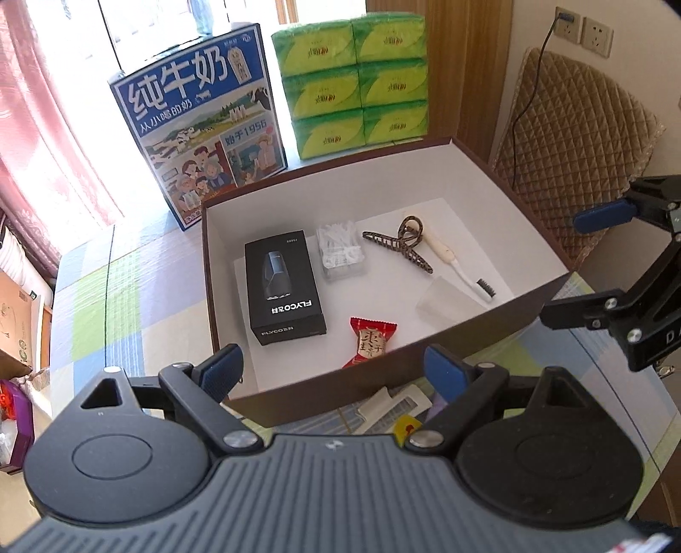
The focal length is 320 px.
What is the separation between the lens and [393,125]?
562 millimetres

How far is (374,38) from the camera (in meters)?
0.428

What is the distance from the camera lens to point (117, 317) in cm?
40.8

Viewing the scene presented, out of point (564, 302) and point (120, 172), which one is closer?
point (564, 302)

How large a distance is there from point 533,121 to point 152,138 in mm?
903

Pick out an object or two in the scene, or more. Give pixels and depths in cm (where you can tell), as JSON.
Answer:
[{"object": "box", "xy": [490, 336]}, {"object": "black carton", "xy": [283, 287], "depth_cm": 35.9}]

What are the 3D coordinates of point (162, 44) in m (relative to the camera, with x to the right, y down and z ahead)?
(-0.961, -1.269, 1.238)

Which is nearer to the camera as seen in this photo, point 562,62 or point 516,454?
point 516,454

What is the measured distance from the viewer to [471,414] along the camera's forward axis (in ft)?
0.223

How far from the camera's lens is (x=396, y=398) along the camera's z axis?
296mm

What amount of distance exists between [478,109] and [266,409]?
3.142 ft

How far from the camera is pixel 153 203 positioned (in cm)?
56.2

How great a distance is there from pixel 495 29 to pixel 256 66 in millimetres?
698

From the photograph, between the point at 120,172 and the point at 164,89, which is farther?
the point at 120,172

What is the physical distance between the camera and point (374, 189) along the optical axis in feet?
1.413

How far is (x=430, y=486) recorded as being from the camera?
4.6cm

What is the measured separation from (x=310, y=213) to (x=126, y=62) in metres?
1.428

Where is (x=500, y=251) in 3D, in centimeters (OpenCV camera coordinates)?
(21.9, -2.7, 37.9)
